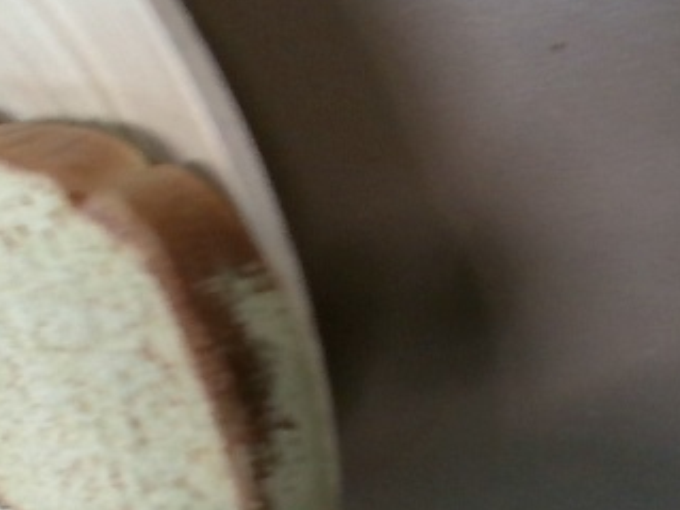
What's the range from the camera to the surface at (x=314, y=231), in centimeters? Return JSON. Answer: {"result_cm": 17.2}
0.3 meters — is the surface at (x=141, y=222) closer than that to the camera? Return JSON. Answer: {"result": true}
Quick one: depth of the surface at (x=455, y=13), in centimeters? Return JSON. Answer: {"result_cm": 14.1}
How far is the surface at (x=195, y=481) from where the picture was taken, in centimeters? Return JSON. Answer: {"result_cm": 13.4}
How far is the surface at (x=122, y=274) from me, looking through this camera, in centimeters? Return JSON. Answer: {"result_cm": 12.8}
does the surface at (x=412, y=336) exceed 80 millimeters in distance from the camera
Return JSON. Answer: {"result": true}
